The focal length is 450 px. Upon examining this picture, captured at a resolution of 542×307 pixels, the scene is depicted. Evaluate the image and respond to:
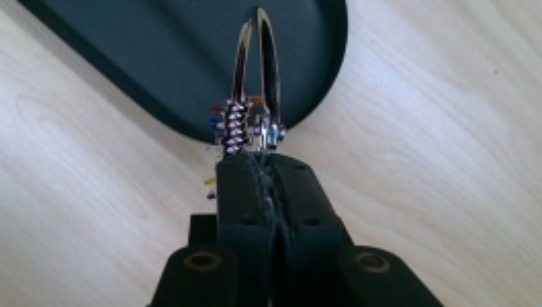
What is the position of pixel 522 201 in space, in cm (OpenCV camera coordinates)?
(18.8, 3.7, 35.4)

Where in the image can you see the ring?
(256, 62)

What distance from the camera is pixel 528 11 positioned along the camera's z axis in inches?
13.64

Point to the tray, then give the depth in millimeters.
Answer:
(129, 1), 305 millimeters

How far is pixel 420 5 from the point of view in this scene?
33.5 centimetres

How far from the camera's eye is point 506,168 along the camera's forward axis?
0.350 meters

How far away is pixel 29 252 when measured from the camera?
30.7cm

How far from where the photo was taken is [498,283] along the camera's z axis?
355 millimetres

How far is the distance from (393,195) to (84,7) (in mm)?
259

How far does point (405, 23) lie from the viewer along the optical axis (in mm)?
334

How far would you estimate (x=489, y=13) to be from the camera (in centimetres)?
34.2

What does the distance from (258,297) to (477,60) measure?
0.315 meters

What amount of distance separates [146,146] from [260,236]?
25.0 centimetres

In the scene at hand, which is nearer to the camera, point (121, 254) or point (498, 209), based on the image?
point (121, 254)

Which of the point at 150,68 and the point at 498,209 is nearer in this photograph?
the point at 150,68

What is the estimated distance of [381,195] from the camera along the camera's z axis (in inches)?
13.32

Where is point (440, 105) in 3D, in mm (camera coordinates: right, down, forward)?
(122, -35, 341)

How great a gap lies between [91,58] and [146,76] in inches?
1.60
